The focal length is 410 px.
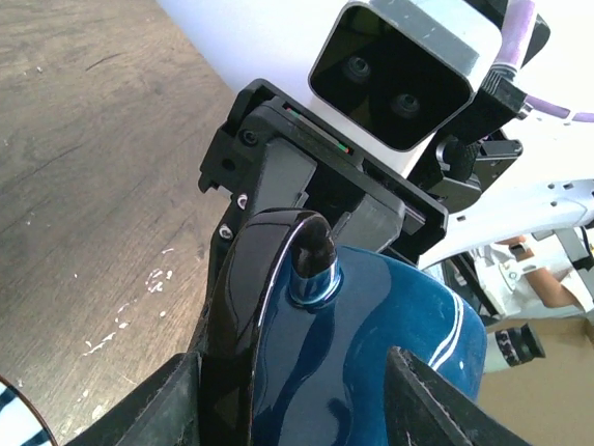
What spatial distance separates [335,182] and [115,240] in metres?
0.254

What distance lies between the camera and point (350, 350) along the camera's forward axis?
0.355ft

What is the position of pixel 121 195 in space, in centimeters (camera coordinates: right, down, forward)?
(-16.0, -2.5, 36.8)

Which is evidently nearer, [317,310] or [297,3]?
[317,310]

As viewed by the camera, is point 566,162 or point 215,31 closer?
point 566,162

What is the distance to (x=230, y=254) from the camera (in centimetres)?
9.4

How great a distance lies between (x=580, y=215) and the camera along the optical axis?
1.254 ft

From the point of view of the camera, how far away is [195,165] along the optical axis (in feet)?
1.557

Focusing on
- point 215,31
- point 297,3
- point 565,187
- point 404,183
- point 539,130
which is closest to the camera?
point 404,183

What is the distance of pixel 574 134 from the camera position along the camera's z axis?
288mm

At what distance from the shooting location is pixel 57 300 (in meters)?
0.279

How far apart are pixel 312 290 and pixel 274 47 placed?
60.8 centimetres

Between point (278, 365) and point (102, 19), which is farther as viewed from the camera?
point (102, 19)

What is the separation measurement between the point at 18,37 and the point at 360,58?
1.236 ft

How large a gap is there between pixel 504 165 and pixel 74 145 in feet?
1.120

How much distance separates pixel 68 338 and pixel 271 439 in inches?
9.23

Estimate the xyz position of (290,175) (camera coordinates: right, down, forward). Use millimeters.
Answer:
(-2, -16, 142)

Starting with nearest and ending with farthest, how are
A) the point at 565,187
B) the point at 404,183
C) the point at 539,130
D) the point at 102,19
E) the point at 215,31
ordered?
the point at 404,183
the point at 539,130
the point at 565,187
the point at 102,19
the point at 215,31

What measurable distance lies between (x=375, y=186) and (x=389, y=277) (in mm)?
47

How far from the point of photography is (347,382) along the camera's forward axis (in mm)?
103

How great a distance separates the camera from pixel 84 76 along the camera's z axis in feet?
1.308

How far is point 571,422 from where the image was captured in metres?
1.997

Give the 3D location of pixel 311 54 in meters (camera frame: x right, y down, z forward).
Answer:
(0.023, -0.265, 0.640)
